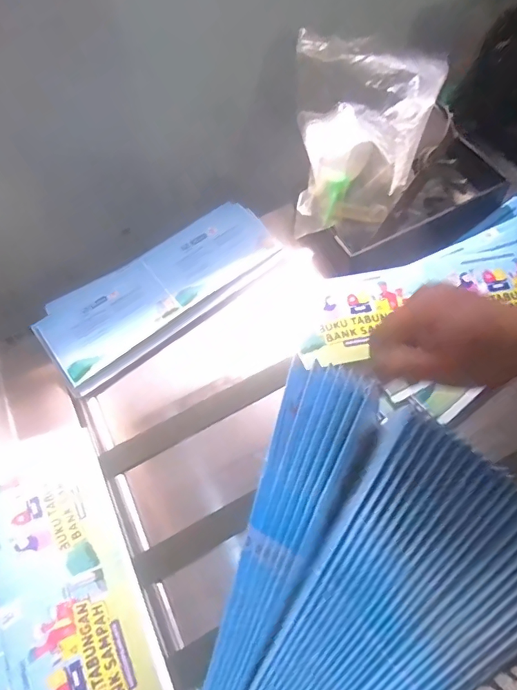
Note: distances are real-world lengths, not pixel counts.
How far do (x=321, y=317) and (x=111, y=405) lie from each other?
26.5 cm

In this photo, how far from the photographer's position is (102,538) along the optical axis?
0.472 m

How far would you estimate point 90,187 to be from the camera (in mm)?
805

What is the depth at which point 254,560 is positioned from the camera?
0.352 m

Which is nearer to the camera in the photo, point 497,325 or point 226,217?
point 497,325

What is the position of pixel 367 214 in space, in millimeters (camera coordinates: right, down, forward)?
(132, -158, 578)

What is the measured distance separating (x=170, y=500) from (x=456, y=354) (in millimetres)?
327

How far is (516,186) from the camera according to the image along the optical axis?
2.205 ft

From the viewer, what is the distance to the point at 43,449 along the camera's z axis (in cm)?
52.3

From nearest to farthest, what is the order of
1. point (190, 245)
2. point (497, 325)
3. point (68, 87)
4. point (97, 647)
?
1. point (497, 325)
2. point (97, 647)
3. point (190, 245)
4. point (68, 87)

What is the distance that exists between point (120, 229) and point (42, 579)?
1.920 ft

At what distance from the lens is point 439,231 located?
586 millimetres

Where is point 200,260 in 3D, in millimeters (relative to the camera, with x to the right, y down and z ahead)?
(-75, -108, 614)

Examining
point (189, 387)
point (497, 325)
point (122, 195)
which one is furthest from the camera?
point (122, 195)

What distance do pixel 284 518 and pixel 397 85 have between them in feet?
1.704

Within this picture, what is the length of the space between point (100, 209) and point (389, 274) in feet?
1.737

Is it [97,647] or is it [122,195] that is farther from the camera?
[122,195]

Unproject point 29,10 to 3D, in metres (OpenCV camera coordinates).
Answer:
(-0.322, -0.470, 0.671)

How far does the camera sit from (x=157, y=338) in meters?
0.577

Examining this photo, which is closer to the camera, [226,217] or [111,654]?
[111,654]

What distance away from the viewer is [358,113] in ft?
1.950

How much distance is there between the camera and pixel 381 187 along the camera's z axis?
1.880 feet

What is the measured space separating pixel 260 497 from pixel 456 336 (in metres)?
0.187
